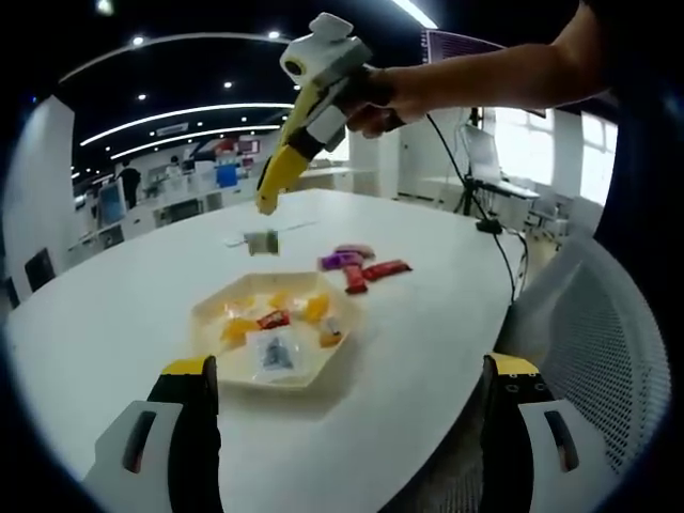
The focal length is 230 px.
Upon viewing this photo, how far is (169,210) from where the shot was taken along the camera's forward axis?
2.308 meters

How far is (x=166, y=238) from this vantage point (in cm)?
63.0

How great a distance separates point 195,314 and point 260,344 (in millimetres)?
108

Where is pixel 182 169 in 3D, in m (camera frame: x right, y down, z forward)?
(-4.431, -2.441, 4.446)

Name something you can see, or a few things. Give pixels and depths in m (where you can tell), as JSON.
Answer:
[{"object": "small wrapped candy", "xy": [262, 244]}, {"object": "large white oval counter", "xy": [449, 322], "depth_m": 0.274}]

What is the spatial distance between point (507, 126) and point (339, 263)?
454.3 centimetres

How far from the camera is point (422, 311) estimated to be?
11.77 inches

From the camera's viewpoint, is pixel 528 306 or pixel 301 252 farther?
pixel 301 252

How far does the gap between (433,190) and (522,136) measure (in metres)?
2.215

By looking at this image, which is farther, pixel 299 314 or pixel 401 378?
pixel 299 314

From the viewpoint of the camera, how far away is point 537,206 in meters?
2.902

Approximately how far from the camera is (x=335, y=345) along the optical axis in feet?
0.786

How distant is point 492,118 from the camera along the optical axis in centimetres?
284.7

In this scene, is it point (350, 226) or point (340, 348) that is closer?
point (340, 348)

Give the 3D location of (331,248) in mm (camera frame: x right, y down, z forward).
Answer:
(-38, -28, 509)

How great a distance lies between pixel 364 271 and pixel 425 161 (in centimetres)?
446.1

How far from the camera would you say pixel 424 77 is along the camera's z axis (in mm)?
165

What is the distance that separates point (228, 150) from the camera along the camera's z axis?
15.828 ft
